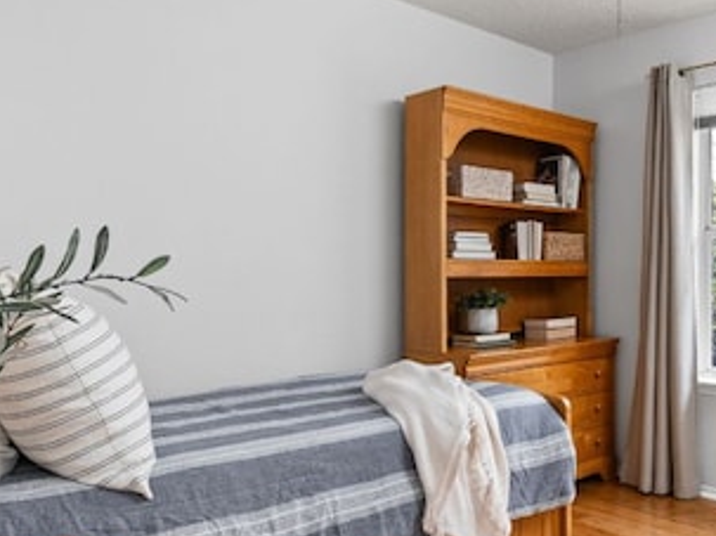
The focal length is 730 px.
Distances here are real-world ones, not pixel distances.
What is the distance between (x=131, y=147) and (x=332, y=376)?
46.2 inches

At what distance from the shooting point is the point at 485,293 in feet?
11.9

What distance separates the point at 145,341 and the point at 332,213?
0.98m

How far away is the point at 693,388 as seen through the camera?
3439 millimetres

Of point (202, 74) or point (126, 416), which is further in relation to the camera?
point (202, 74)

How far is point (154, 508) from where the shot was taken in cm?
177

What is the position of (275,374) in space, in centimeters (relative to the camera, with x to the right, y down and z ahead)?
(-33, 45, 323)

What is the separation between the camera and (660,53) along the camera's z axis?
3.69m

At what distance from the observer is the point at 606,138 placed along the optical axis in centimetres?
400

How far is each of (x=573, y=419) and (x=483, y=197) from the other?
4.10ft

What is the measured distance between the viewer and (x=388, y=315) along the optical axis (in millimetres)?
3586

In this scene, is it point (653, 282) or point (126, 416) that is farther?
point (653, 282)

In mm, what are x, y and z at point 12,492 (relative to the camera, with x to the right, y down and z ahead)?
(-702, 472, 1718)

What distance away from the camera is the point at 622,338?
3.89 metres

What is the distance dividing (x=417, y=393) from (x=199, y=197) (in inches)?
48.6

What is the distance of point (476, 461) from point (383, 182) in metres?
1.71

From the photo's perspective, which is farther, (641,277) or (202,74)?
(641,277)

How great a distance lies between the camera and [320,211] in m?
3.38

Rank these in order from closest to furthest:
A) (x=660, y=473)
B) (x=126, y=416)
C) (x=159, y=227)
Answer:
(x=126, y=416) < (x=159, y=227) < (x=660, y=473)

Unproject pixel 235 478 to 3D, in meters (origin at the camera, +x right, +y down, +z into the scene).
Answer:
(-0.29, 0.52, 1.92)

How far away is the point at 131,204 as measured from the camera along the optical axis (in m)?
2.89

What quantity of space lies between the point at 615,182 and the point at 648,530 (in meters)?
1.87

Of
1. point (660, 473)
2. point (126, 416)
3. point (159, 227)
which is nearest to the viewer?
point (126, 416)
